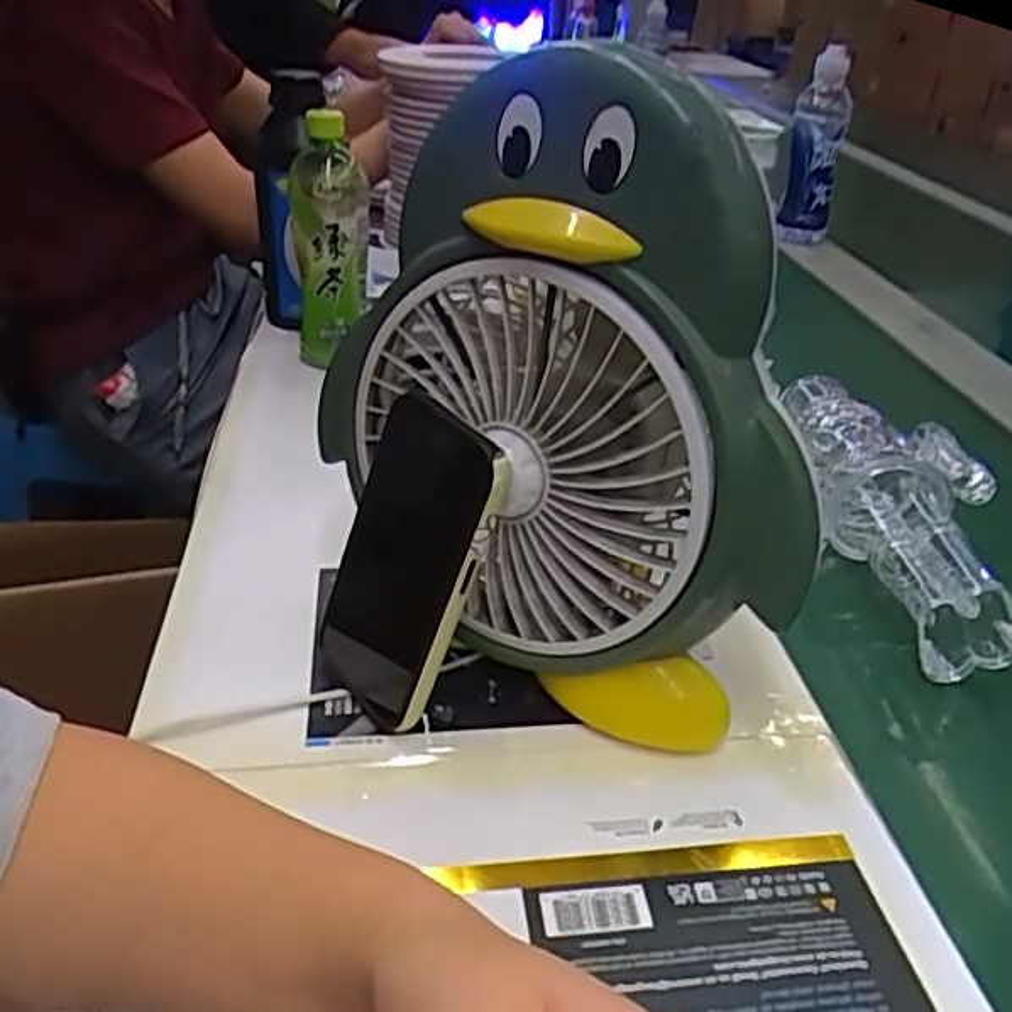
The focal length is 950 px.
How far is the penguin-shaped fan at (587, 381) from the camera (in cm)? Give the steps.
Edge pixels: (596, 40), (596, 732)
True size ≈ 31.6 cm
Size in pixels = 732 - 40 = 692 px
Distance = focal length * true size / size in pixels = 950 * 31.6 / 692 = 43.4 cm
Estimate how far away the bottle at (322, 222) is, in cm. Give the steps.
Edge pixels: (326, 107), (326, 368)
True size ≈ 22.0 cm
Size in pixels = 368 - 107 = 261 px
Distance = focal length * true size / size in pixels = 950 * 22.0 / 261 = 80.1 cm
